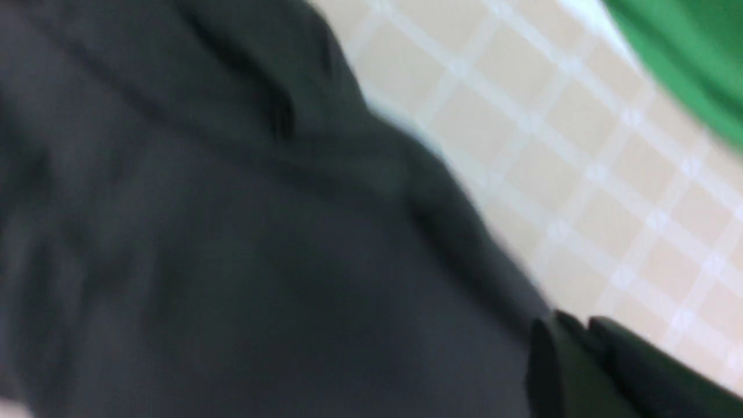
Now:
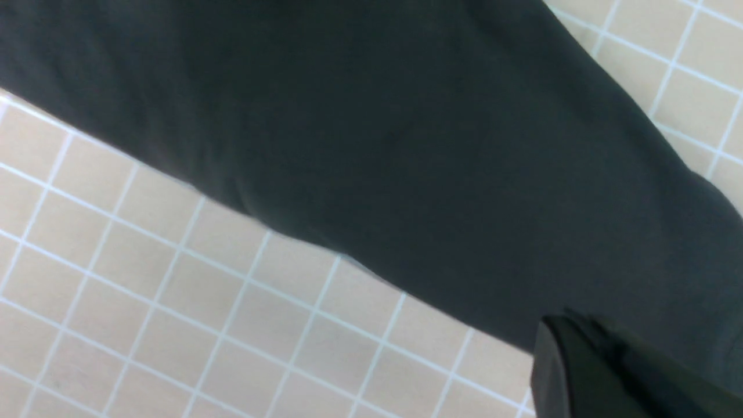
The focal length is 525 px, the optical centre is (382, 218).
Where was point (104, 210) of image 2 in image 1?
out of view
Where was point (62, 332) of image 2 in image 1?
out of view
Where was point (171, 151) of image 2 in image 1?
out of view
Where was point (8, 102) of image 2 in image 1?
out of view
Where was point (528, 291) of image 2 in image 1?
out of view
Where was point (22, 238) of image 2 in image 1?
out of view
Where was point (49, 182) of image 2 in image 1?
out of view
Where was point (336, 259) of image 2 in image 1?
out of view
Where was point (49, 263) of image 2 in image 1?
out of view
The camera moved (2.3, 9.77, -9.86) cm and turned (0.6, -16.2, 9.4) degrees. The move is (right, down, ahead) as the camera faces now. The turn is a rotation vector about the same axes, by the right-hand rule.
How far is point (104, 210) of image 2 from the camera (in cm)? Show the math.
Same point in image 1: out of view, so can't triangulate
Estimated depth ~ 34.0 cm
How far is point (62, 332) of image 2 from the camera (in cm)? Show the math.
Same point in image 1: out of view, so can't triangulate
Estimated depth ~ 33.9 cm
